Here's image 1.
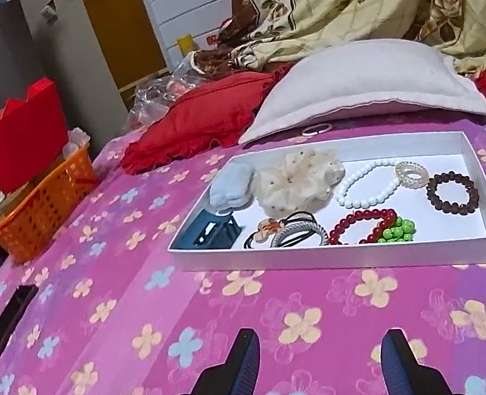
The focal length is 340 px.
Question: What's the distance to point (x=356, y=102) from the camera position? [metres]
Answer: 0.506

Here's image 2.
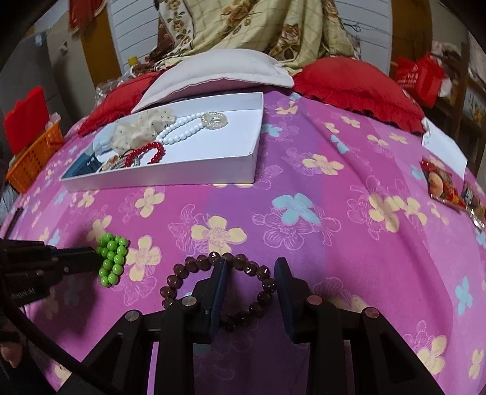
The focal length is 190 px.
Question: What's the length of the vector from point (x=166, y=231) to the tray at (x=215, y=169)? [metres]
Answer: 0.071

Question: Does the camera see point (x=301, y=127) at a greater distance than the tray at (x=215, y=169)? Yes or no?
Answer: Yes.

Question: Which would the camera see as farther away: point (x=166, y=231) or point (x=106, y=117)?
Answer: point (x=106, y=117)

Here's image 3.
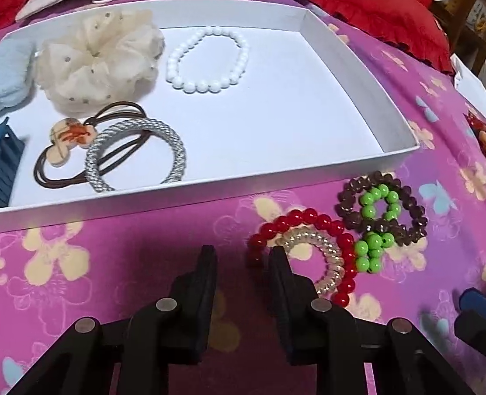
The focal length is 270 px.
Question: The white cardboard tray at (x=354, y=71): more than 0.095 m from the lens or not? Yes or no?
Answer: Yes.

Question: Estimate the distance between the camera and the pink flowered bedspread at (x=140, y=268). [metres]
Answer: 0.125

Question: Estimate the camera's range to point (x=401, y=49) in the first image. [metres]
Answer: 0.537

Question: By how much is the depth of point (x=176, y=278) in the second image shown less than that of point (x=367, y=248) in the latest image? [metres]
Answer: 0.024

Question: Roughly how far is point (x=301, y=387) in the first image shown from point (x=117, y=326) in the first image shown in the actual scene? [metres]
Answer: 0.231

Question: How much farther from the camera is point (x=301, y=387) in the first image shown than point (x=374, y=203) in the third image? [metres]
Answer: 0.041

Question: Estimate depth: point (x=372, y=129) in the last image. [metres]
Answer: 0.207

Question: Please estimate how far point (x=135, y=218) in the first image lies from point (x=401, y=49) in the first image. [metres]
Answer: 0.555

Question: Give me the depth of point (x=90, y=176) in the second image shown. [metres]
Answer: 0.196

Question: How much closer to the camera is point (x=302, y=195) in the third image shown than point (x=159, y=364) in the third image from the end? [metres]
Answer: 0.119

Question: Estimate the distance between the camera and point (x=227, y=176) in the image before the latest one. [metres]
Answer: 0.181

